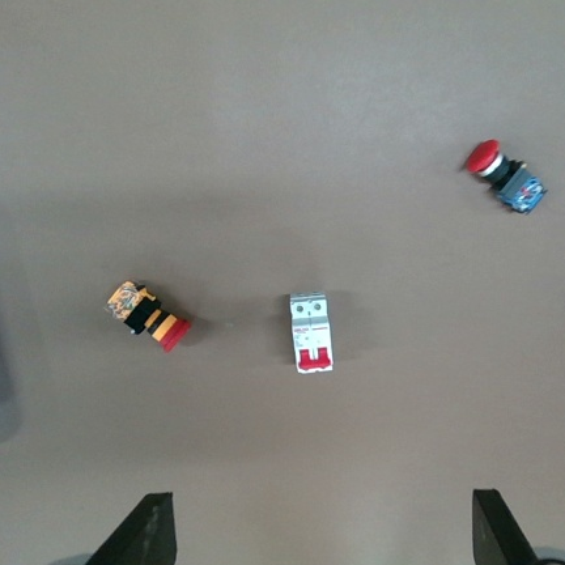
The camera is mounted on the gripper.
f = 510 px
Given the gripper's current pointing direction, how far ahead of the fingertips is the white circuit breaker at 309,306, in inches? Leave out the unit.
13.5

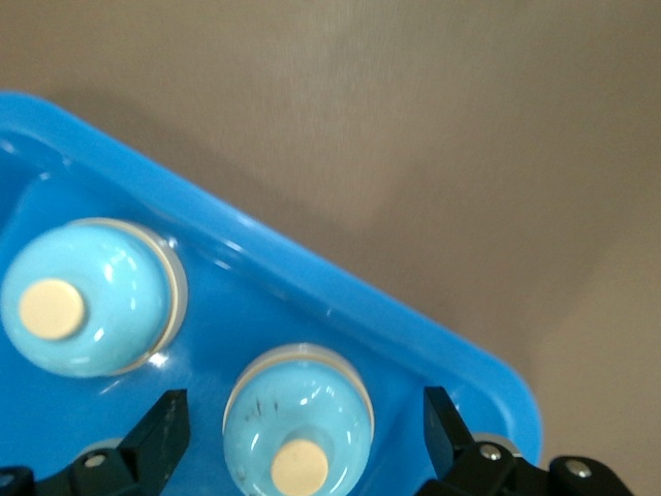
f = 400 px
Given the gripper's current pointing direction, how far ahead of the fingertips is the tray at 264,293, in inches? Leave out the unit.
0.7

